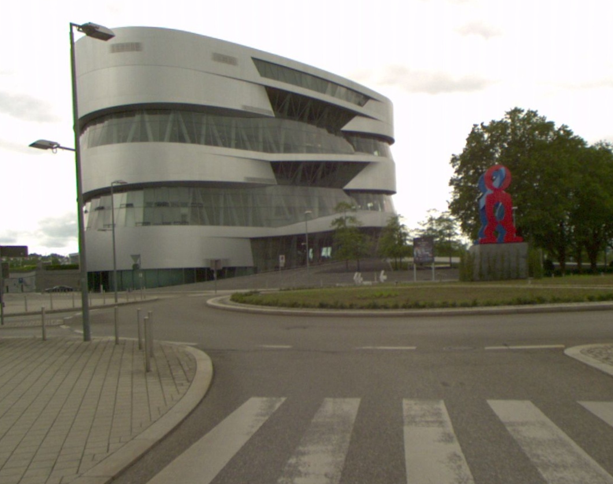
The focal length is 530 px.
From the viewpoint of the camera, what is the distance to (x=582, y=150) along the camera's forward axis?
2976 inches

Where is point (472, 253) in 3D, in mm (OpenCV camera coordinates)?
(10568, 781, 32334)

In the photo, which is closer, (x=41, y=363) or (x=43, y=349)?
(x=41, y=363)

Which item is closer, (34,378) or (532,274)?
(34,378)

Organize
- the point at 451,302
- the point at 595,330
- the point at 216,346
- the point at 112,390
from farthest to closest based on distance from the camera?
the point at 451,302
the point at 216,346
the point at 595,330
the point at 112,390

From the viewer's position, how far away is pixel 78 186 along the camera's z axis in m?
14.1

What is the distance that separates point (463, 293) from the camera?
22.8 metres

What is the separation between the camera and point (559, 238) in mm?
73376

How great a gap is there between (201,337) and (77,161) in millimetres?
5927

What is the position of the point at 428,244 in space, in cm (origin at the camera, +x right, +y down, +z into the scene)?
(1739, 58, 7262)

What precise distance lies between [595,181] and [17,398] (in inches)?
3097

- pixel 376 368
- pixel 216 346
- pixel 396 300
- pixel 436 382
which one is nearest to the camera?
pixel 436 382

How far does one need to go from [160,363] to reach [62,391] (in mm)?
2608

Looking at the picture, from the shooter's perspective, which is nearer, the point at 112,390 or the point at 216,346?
the point at 112,390

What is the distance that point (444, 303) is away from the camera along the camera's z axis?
60.8 feet

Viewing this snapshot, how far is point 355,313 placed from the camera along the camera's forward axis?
19.4m

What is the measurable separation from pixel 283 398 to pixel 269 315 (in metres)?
14.3

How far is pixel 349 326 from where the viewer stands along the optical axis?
54.4 feet

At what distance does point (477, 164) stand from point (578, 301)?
5564cm

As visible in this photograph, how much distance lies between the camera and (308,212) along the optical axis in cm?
5706

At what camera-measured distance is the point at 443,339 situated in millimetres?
11912

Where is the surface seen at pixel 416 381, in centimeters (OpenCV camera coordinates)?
(168, 212, 768)

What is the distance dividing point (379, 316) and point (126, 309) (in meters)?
18.2
